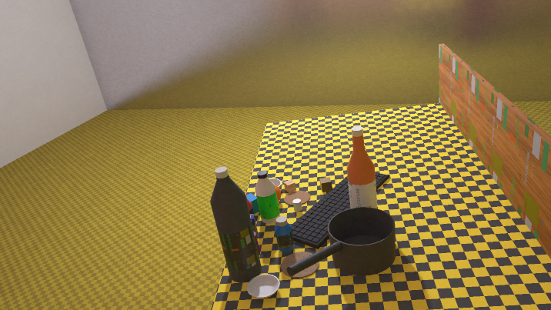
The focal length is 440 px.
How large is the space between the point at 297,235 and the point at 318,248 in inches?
3.04

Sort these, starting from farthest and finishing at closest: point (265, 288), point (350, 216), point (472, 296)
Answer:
point (350, 216)
point (265, 288)
point (472, 296)

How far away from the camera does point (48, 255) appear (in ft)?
8.449

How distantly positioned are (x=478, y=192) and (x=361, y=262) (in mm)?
507

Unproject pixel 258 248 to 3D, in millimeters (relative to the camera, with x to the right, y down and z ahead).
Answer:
(-46, 263, 1240)

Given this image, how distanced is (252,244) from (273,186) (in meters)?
0.263

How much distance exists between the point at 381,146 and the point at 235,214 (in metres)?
0.864

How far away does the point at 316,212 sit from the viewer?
1.360m

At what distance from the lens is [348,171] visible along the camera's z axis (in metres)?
1.211

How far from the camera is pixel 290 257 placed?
1.206m

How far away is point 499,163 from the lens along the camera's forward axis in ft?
4.368

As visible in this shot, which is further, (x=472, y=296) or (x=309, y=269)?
(x=309, y=269)

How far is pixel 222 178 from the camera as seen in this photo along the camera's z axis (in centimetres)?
105.3

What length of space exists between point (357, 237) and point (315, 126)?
880mm

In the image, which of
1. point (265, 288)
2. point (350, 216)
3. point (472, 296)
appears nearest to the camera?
point (472, 296)

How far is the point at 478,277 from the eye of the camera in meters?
1.033

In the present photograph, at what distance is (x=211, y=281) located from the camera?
2131 mm

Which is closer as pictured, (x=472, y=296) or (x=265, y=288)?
(x=472, y=296)

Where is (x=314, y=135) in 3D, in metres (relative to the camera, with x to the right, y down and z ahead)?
(0.170, -0.084, 1.944)

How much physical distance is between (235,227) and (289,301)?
0.222m

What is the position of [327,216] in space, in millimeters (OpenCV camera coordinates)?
(156, 185, 1332)

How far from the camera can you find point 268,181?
134.1 centimetres
